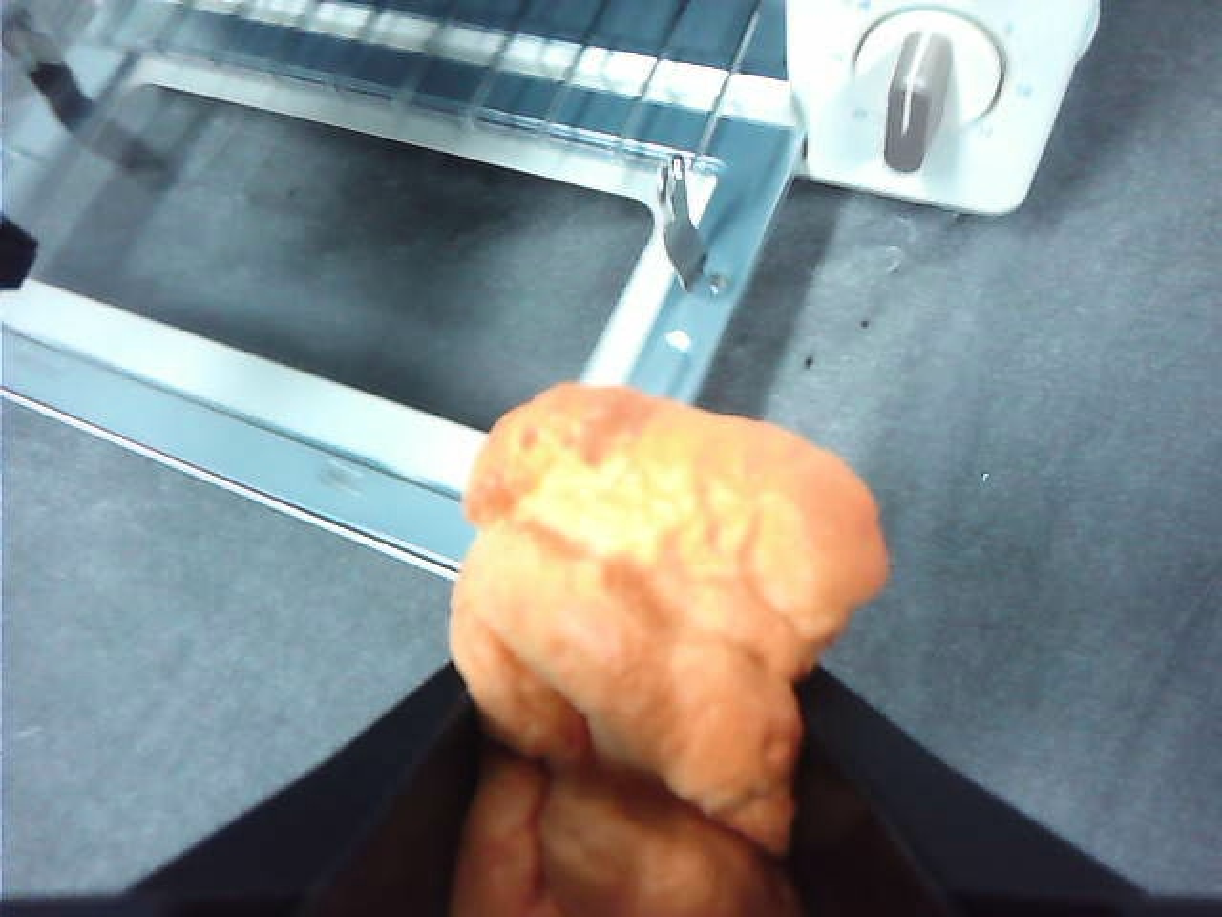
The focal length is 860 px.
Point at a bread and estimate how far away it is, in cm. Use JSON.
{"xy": [659, 572], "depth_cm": 9.0}
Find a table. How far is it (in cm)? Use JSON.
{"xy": [1032, 480], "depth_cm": 25.4}
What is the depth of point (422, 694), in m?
0.102
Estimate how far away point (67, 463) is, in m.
0.317
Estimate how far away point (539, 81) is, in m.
0.295
